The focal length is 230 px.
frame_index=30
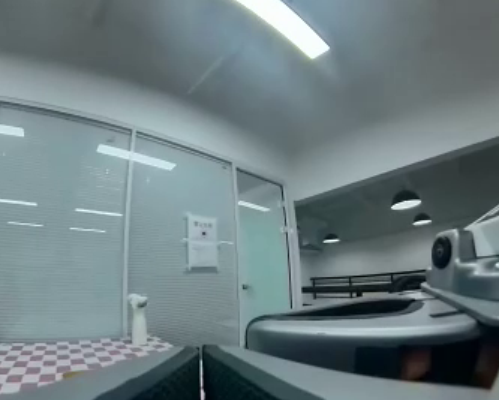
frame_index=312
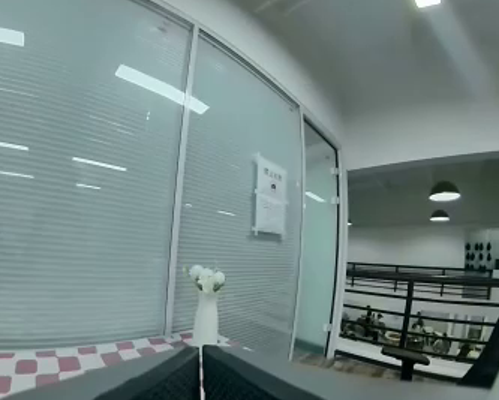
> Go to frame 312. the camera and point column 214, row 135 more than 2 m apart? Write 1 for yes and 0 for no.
0
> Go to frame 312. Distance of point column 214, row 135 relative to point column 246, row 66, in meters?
0.67 m
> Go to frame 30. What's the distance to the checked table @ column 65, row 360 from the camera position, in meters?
0.66 m
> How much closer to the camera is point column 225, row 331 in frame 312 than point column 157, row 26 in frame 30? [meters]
0.75 m
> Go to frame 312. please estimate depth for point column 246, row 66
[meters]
1.45 m
